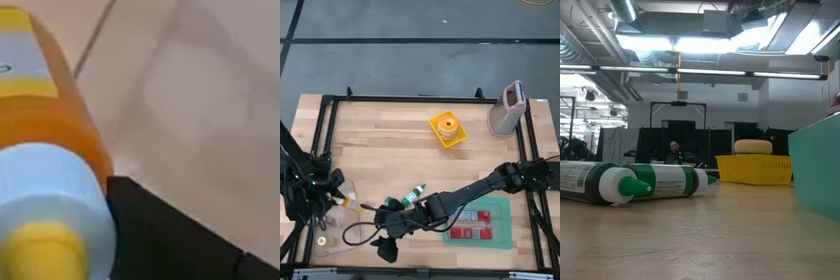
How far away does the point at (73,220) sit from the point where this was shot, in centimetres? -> 9.2 centimetres
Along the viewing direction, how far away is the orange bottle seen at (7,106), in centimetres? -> 10.9 centimetres
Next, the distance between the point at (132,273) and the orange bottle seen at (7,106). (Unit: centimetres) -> 4.0 centimetres
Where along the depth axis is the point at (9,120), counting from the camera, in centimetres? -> 10.5 centimetres
